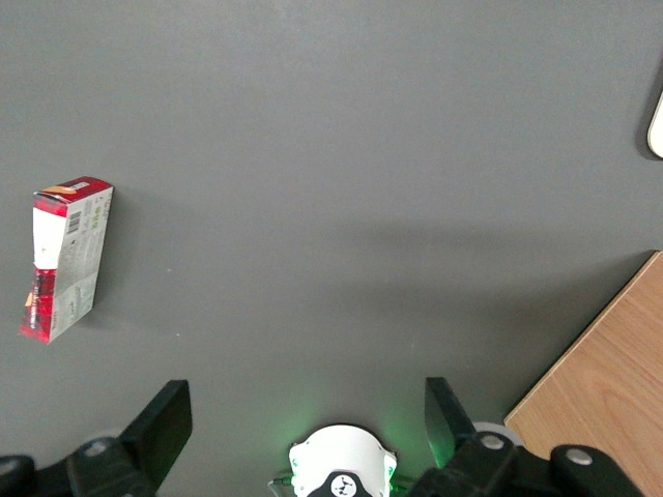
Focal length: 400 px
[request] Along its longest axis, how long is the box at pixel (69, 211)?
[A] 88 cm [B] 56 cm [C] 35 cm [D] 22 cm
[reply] [D] 22 cm
